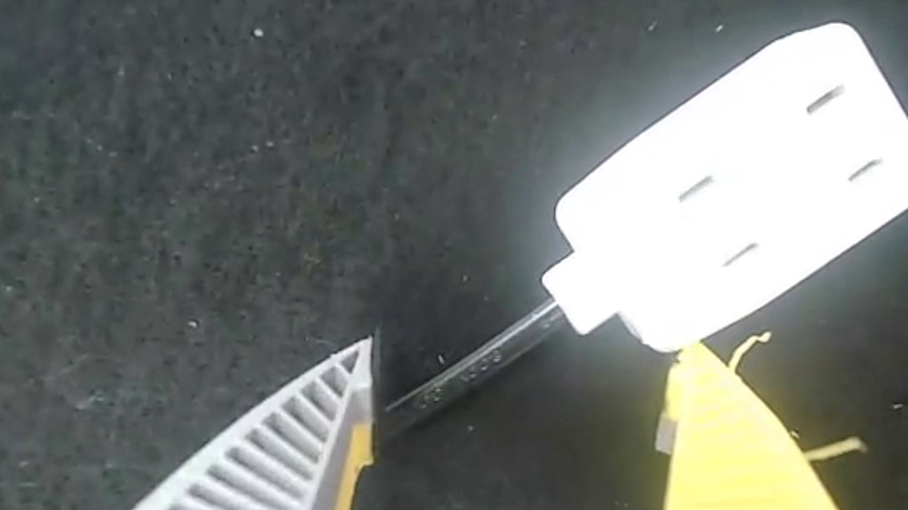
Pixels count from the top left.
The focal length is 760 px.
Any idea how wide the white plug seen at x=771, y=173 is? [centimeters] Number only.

3.0

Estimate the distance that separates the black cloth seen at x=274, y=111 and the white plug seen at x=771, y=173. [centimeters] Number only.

7.6

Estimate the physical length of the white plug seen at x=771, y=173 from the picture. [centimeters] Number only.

5.5

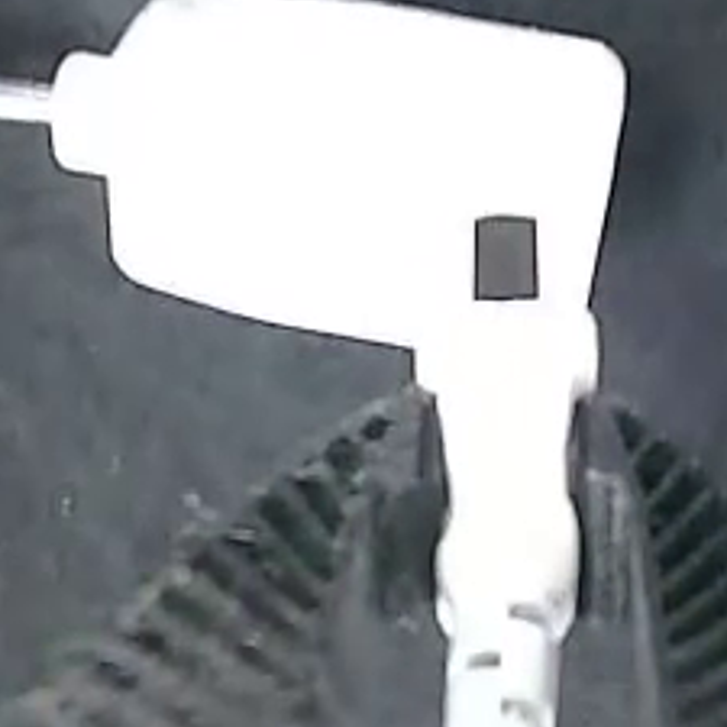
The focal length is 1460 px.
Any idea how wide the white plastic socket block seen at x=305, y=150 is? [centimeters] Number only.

3.6

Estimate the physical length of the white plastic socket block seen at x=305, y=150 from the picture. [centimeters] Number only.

5.7

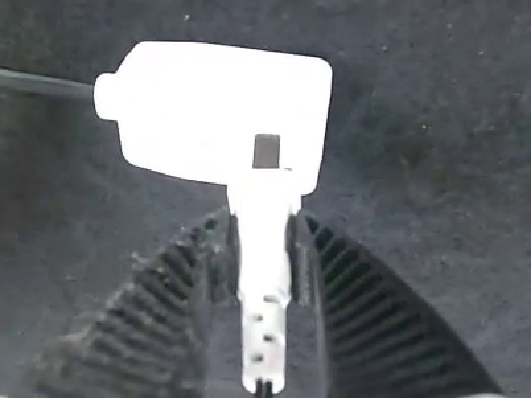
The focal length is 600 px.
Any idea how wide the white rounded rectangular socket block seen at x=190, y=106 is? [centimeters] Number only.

3.3

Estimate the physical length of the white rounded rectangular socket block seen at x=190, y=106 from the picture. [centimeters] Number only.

5.6

